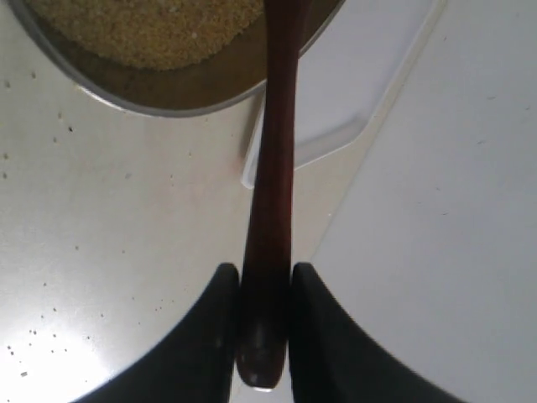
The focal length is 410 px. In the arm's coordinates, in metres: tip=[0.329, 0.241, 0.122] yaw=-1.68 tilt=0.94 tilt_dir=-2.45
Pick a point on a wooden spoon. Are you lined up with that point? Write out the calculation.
Wooden spoon: at (262, 336)
Where the gripper would land if lowered straight down: (40, 68)
Error right in the image ~ -0.011 m (measured parallel to the ground, though from here the point appears right of the landing spot)
Error up in the image ~ 0.012 m (measured parallel to the ground, though from here the point appears below the landing spot)
Image right, in the arm's axes = (cos(yaw), sin(yaw)) = (cos(-1.68), sin(-1.68)) = (-0.109, -0.994)
Image up, in the arm's axes = (-sin(yaw), cos(yaw)) = (0.994, -0.109)
Move = error right * image right + error up * image up = -0.011 * (-0.109, -0.994) + 0.012 * (0.994, -0.109) = (0.013, 0.010) m
New position = tip + move = (0.329, 0.241) + (0.013, 0.010) = (0.342, 0.251) m
Distance to move = sqrt(0.013**2 + 0.010**2) = 0.016 m
Lined up (within 0.02 m)? 0.016 < 0.02, so yes
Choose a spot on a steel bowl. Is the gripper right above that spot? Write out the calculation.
Steel bowl: at (202, 88)
Where the gripper would land if lowered straight down: (40, 68)
Error right in the image ~ 0.039 m
Error up in the image ~ 0.005 m (measured parallel to the ground, though from here the point appears below the landing spot)
Image right, in the arm's axes = (cos(yaw), sin(yaw)) = (cos(-1.68), sin(-1.68)) = (-0.109, -0.994)
Image up, in the arm's axes = (-sin(yaw), cos(yaw)) = (0.994, -0.109)
Move = error right * image right + error up * image up = 0.039 * (-0.109, -0.994) + 0.005 * (0.994, -0.109) = (0.001, -0.039) m
New position = tip + move = (0.329, 0.241) + (0.001, -0.039) = (0.330, 0.202) m
Distance to move = sqrt(0.001**2 + (-0.039)**2) = 0.039 m
Lined up (within 0.02 m)? 0.039 >= 0.02, so no
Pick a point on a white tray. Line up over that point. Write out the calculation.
White tray: at (353, 71)
Where the gripper would land if lowered straight down: (40, 68)
Error right in the image ~ 0.236 m
Error up in the image ~ -0.129 m
Image right, in the arm's axes = (cos(yaw), sin(yaw)) = (cos(-1.68), sin(-1.68)) = (-0.109, -0.994)
Image up, in the arm's axes = (-sin(yaw), cos(yaw)) = (0.994, -0.109)
Move = error right * image right + error up * image up = 0.236 * (-0.109, -0.994) + (-0.129) * (0.994, -0.109) = (-0.154, -0.221) m
New position = tip + move = (0.329, 0.241) + (-0.154, -0.221) = (0.175, 0.020) m
Distance to move = sqrt((-0.154)**2 + (-0.221)**2) = 0.269 m
Lined up before the move (within 0.02 m)? 0.269 >= 0.02, so no
